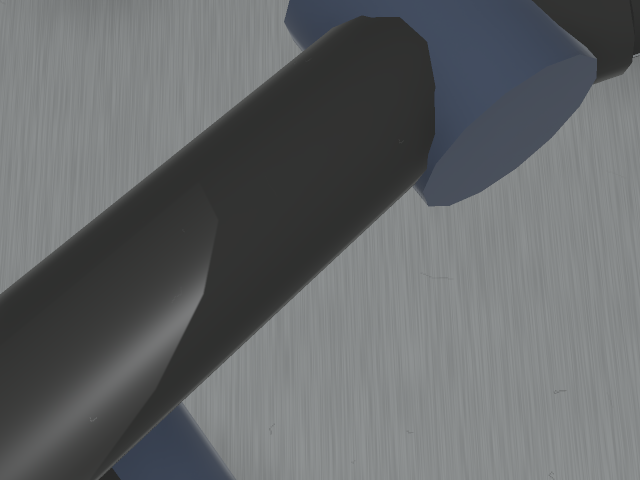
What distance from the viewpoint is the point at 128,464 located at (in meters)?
0.490

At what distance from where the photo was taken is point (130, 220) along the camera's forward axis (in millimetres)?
463

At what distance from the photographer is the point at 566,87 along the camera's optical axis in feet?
1.795

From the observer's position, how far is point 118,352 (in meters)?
0.437

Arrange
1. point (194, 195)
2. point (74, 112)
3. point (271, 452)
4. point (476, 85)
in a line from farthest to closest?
point (74, 112)
point (271, 452)
point (476, 85)
point (194, 195)

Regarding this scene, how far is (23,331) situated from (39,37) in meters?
0.420

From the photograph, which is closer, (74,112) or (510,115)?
(510,115)

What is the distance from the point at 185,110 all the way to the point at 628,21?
0.323 metres

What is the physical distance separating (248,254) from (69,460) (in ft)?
0.299

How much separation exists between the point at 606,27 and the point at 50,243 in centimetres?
35.2

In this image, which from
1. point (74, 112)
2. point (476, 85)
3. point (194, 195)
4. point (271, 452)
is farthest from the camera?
point (74, 112)

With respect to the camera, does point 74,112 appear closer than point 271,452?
No

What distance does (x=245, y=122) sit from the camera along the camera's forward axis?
0.494 meters

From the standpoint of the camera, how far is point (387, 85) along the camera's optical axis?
1.670ft

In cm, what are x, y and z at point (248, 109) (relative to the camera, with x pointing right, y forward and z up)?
(-2.6, 50.0, 4.7)

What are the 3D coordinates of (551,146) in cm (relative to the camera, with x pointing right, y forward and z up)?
(13.2, 79.2, 5.3)

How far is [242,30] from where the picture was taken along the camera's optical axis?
820mm

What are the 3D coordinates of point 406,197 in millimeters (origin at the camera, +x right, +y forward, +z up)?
(48, 778, 24)

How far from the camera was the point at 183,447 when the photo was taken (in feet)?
1.660

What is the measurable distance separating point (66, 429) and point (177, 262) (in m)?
0.066

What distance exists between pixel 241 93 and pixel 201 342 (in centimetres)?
36.6

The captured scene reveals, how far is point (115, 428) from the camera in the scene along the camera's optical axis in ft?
1.438
